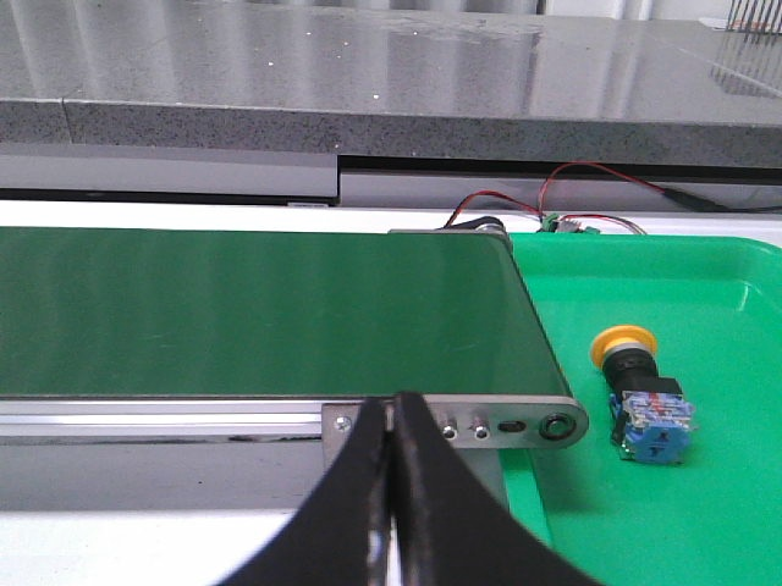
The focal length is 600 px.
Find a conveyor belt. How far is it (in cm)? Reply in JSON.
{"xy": [258, 322], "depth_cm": 29.9}
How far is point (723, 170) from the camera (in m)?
0.575
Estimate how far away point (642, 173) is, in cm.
57.4
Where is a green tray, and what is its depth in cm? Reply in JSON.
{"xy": [733, 514], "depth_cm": 29.2}
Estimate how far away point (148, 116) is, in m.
0.517
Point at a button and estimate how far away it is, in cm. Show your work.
Position in the image: (642, 388)
Edge pixels: (628, 325), (661, 464)
Span in pixels = sqrt((661 - 628)**2 + (464 - 325)**2) = 143 px
True span ~ 8.2 cm
Depth = focal length * true span / span in pixels = 600 * 8.2 / 143 = 34.4 cm
